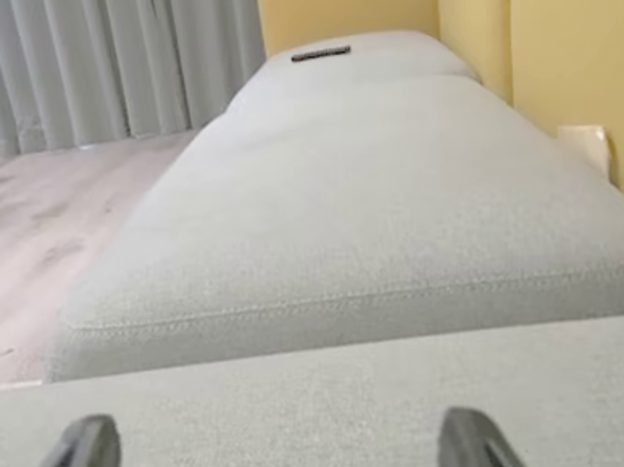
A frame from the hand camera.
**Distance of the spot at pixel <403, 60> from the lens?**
approx. 74.5 inches

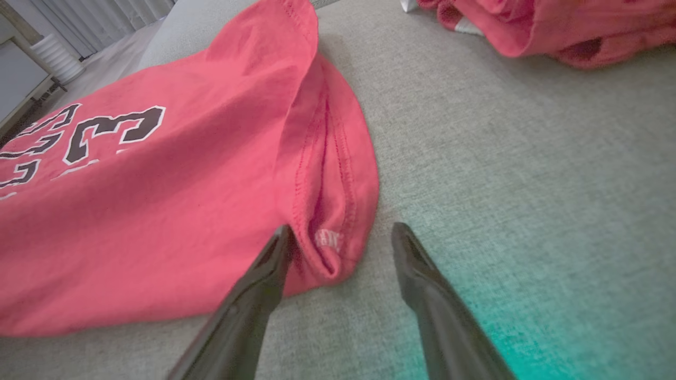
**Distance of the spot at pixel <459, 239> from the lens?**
approx. 3.6 inches

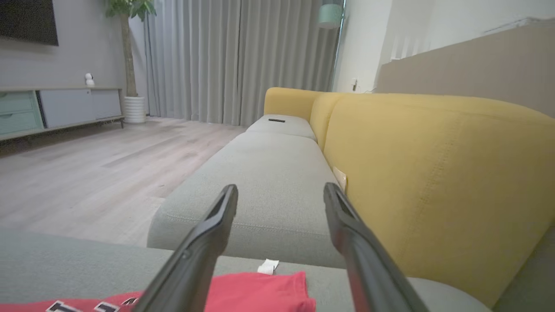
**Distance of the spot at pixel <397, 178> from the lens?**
approx. 18.8 inches

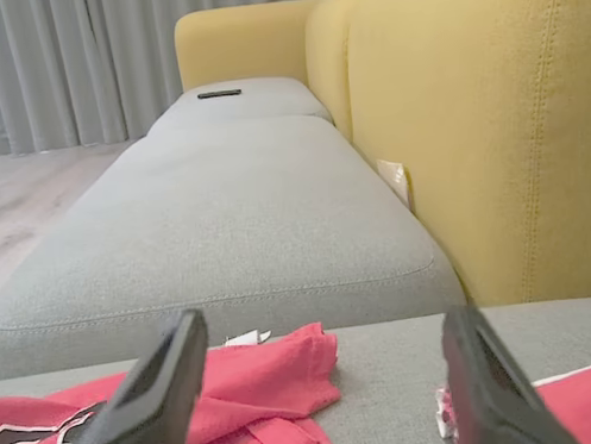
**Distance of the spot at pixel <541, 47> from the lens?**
approx. 20.8 inches

